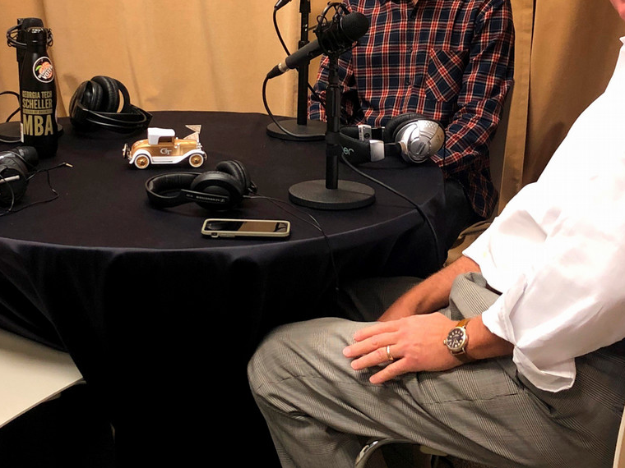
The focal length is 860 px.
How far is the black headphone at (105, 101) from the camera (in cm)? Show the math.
Edges: (69, 115), (151, 115)
True size across the view ~ 20.3 cm
Apparent size = 151 - 69 = 82 px
Distance from the camera = focal length * true size / apparent size = 860 * 20.3 / 82 = 212.9 cm
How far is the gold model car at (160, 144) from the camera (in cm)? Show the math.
Edges: (123, 155), (205, 152)
True size across the view ~ 17.3 cm
Apparent size = sqrt((205 - 123)**2 + (155 - 152)**2) = 82 px
Distance from the camera = focal length * true size / apparent size = 860 * 17.3 / 82 = 181.4 cm
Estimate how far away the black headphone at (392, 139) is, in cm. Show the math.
Edges: (339, 138), (444, 138)
True size across the view ~ 22.2 cm
Apparent size = 444 - 339 = 105 px
Distance from the camera = focal length * true size / apparent size = 860 * 22.2 / 105 = 181.8 cm
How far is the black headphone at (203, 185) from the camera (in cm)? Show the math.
Edges: (149, 202), (250, 180)
True size across the view ~ 18.4 cm
Apparent size = sqrt((250 - 149)**2 + (202 - 180)**2) = 103 px
Distance from the camera = focal length * true size / apparent size = 860 * 18.4 / 103 = 153.6 cm
